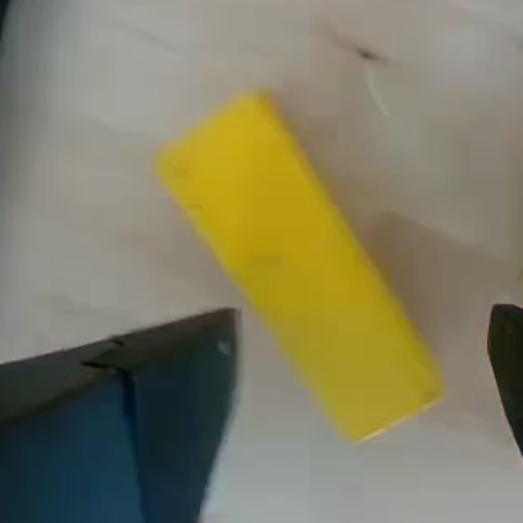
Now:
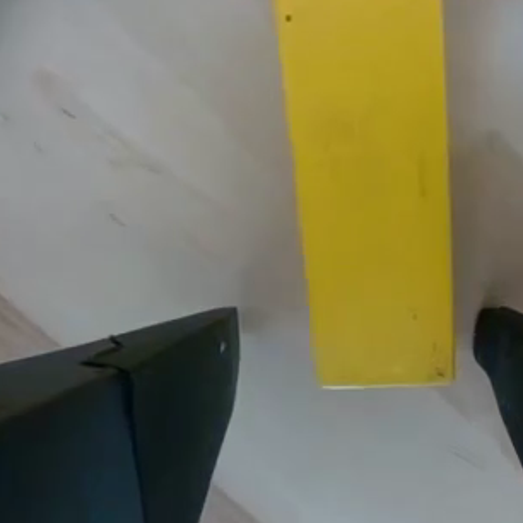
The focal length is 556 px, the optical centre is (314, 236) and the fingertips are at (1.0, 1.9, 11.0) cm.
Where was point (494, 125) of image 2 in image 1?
[384, 207]
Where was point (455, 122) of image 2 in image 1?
[354, 214]
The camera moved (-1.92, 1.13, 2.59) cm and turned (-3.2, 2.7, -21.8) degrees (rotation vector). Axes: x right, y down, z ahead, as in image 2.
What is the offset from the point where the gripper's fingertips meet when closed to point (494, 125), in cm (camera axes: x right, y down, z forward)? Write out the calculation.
Same point in image 1: (384, 207)
Lens distortion: small
With the camera's turn undone = (384, 207) rotated by (3.2, -2.7, 21.8) degrees = (370, 200)
Parallax in x = 370 - 494 = -124 px
Pixels from centre = 370 - 314 = 56 px
Depth = (focal length * move right - pixels from centre * move ahead) / parallax = (556 * (-1.92) - 56 * 2.59) / (-124) = (-1067.52 - 145.04) / (-124) = -1212.56 / (-124) = 9.8 cm
Right of the camera = (x - centre x) * depth / focal length = (494 - 314) * 9.8 / 556 = 3.2 cm
Down from the camera = (y - centre y) * depth / focal length = (125 - 236) * 9.8 / 556 = -2.0 cm
Offset = (right, down, depth) - fingertips = (3.2, -2.0, 9.8) - (1.0, 1.9, 11.0) = (2.2, -3.9, -1.2) cm
Between the fingers? no
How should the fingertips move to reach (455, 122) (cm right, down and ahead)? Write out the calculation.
Same point in image 1: (354, 214)
Lens distortion: small
With the camera's turn undone = (354, 214) rotated by (3.2, -2.7, 21.8) degrees = (340, 195)
Parallax in x = 340 - 455 = -115 px
Pixels from centre = 340 - 314 = 26 px
Depth = (focal length * move right - pixels from centre * move ahead) / parallax = (556 * (-1.92) - 26 * 2.59) / (-115) = (-1067.52 - 67.34) / (-115) = -1134.86 / (-115) = 9.9 cm
Right of the camera = (x - centre x) * depth / focal length = (455 - 314) * 9.9 / 556 = 2.5 cm
Down from the camera = (y - centre y) * depth / focal length = (122 - 236) * 9.9 / 556 = -2.0 cm
Offset = (right, down, depth) - fingertips = (2.5, -2.0, 9.9) - (1.0, 1.9, 11.0) = (1.5, -3.9, -1.1) cm
Between the fingers? no
